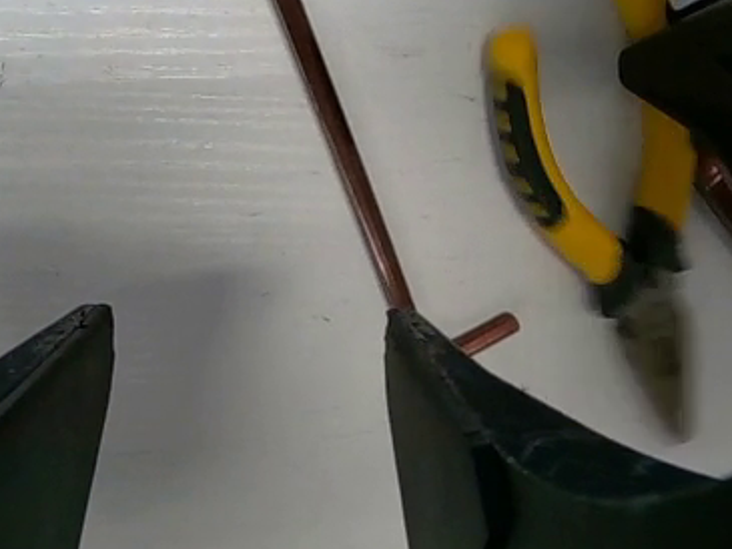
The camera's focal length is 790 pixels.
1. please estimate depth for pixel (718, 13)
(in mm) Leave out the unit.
187
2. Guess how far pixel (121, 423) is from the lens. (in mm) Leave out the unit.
219
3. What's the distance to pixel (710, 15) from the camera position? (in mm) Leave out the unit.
189
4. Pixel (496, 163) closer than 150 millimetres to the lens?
Nope
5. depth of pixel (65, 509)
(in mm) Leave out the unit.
115
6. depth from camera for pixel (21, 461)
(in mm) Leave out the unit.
95
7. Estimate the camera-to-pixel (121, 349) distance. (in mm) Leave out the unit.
211
